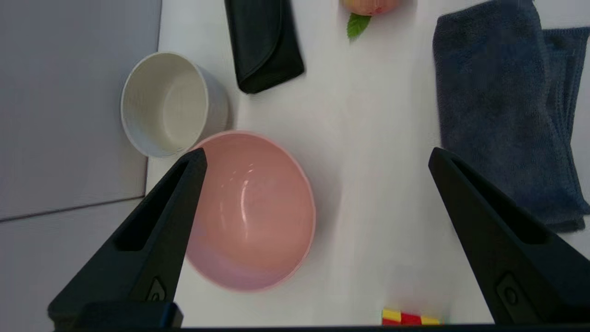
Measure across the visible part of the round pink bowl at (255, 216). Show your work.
Physical span: about 14.5 cm
Edges: (247, 291), (258, 135)
Span in the image = sqrt((258 - 247)^2 + (291 - 135)^2) = 156 px
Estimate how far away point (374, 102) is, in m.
0.30
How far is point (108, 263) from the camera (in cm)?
6.8
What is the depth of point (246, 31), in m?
0.30
